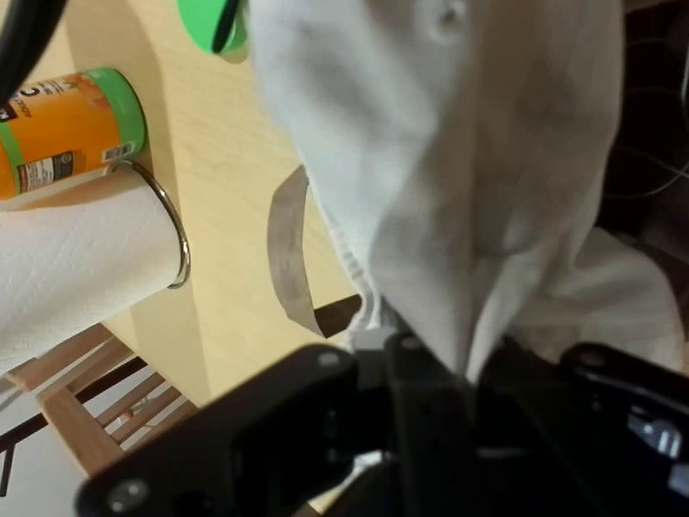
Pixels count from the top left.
(1) What's the depth to the flat round green lid seen at <200, 3>? Use inches. Round it.
Solution: 17
(2) Relative to the camera, is the pale wood-toned table seen at <212, 189> nearer than the slatted tan wooden chair seen at <79, 429>?
Solution: Yes
(3) What depth does the camera see the spot at <253, 408> at? Use inches. Round it.
Solution: 4
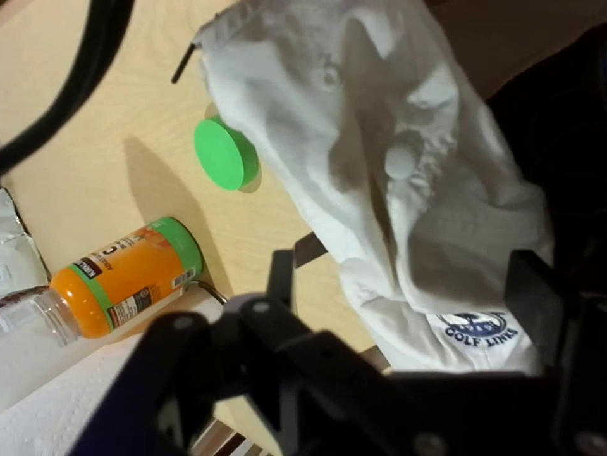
(4) What's the depth to the spot at <14, 252>? Use inches. Round it.
Solution: 46
(5) Relative to the camera, is the spot at <133, 414> nearer than the spot at <192, 77>?
Solution: Yes
(6) What depth does the camera see the spot at <386, 389> at? Use inches. Round it.
Solution: 3
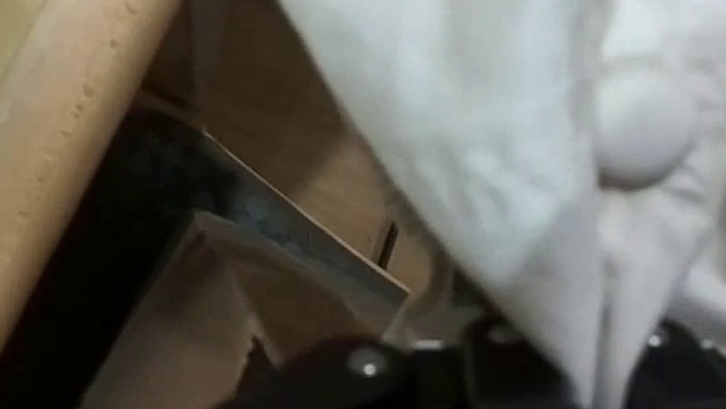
(7) What's the depth to the spot at <654, 331>? Use inches. Round it.
Solution: 5
(8) Relative to the camera, is the spot at <518, 260> nearer than the spot at <111, 8>?
Solution: Yes
(9) What depth does the camera see the spot at <100, 101> at? Use inches. Round it.
Solution: 9
